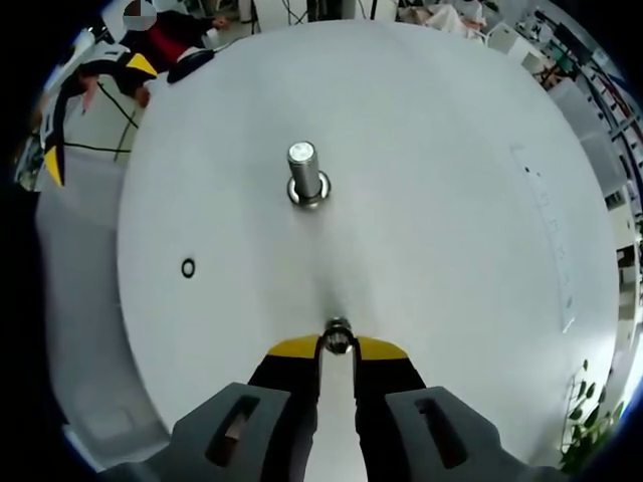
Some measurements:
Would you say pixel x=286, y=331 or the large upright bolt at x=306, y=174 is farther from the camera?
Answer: pixel x=286, y=331
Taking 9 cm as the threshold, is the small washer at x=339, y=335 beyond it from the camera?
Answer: yes
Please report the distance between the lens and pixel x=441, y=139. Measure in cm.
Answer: 19.8 cm
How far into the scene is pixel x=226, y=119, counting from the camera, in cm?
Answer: 20.7 cm
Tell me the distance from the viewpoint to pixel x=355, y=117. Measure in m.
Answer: 0.202 m
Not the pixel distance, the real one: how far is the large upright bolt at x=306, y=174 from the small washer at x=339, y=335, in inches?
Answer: 4.1 in
